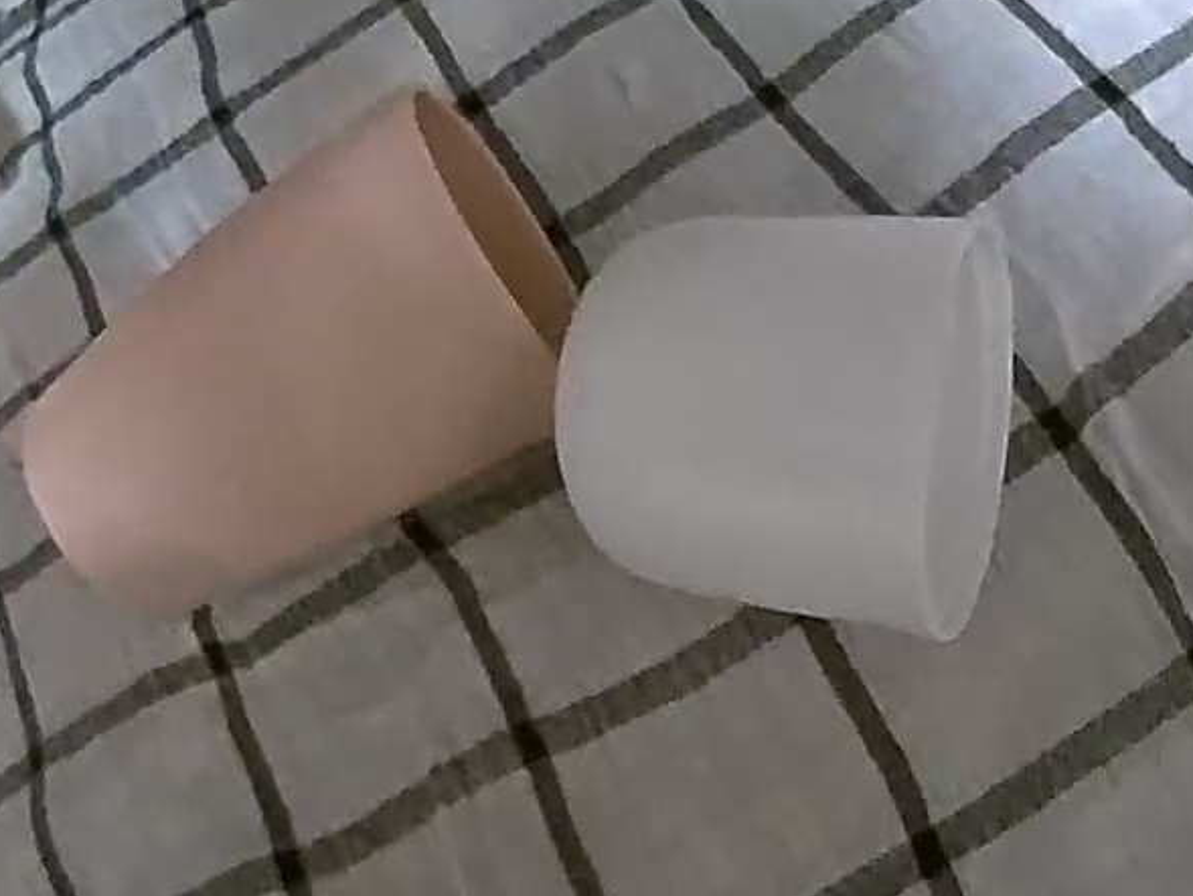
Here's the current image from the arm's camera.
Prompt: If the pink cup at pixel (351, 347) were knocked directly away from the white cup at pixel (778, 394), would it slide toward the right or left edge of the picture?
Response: Left

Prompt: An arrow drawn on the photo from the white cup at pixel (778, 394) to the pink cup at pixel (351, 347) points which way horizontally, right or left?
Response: Left

